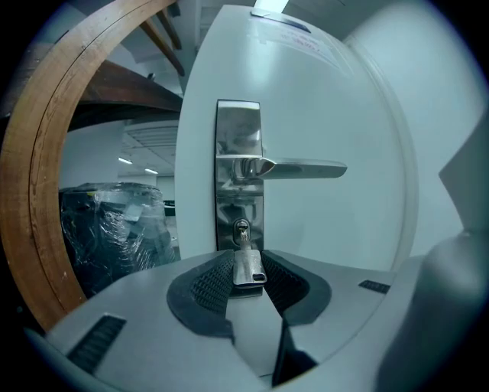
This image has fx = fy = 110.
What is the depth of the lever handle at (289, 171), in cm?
9.9
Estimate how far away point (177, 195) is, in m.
0.14
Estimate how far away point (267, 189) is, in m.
0.16
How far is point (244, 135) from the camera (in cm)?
14.8
